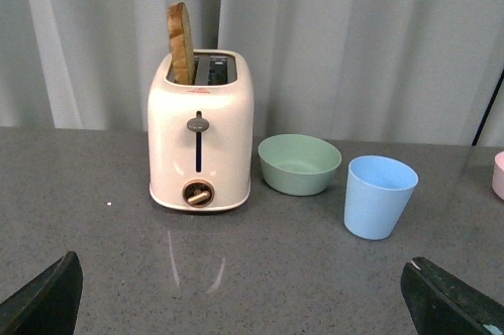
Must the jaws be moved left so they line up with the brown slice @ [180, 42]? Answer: yes
